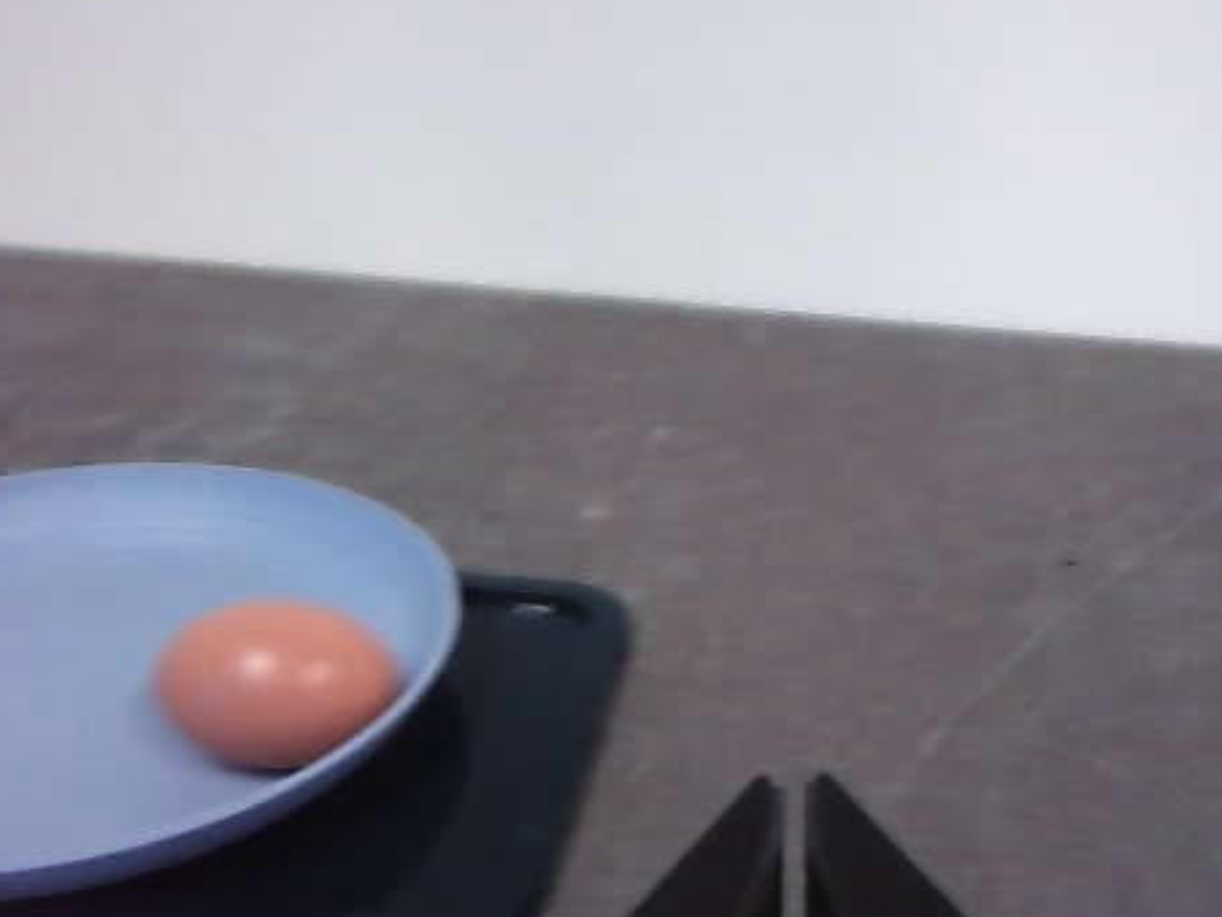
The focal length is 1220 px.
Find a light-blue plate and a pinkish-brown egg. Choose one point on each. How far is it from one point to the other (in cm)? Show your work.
Light-blue plate: pixel (47, 777), depth ≈ 31.2 cm
Pinkish-brown egg: pixel (269, 683), depth ≈ 30.3 cm
Difference in the image plane ≈ 6.5 cm
Depth difference = 31.2 - 30.3 = 0.9 cm
Total distance = √(difference in the image plane² + depth difference²) = √(6.5² + 0.9²) = 6.6 cm
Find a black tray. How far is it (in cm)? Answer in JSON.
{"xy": [414, 872], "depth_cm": 29.9}
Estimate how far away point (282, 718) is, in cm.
30.2
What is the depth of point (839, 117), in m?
0.678
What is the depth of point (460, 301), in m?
0.698
